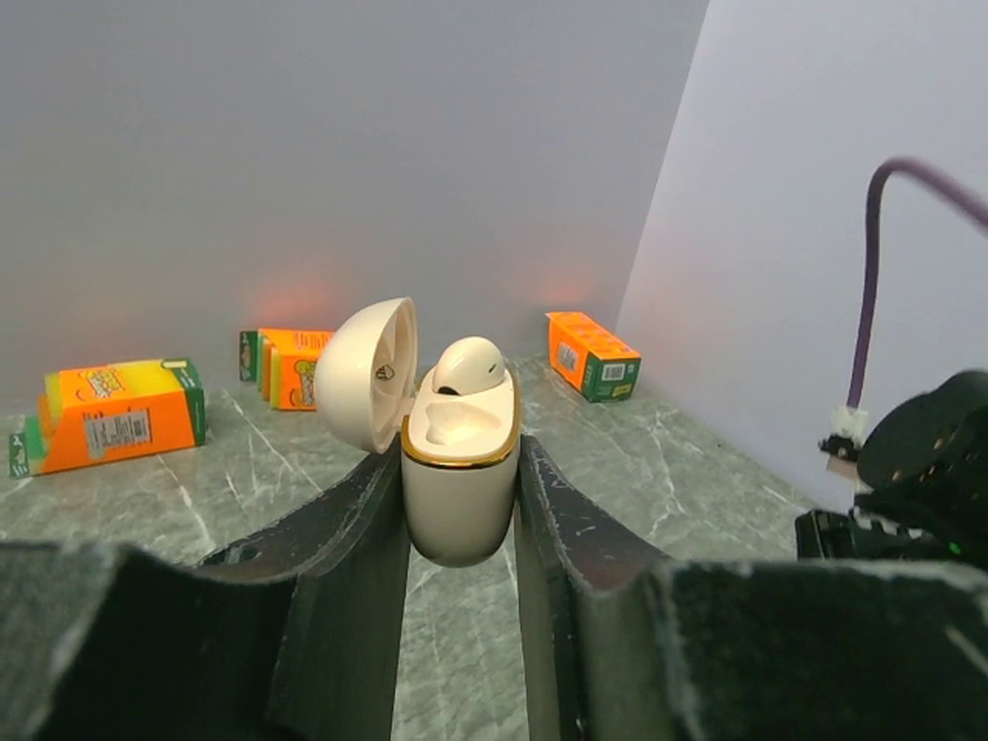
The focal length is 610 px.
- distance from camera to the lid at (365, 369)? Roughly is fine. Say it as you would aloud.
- Eleven centimetres.
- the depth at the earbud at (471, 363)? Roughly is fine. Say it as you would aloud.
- Thirteen centimetres.
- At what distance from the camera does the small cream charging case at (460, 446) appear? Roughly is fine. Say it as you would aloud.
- Eleven centimetres.
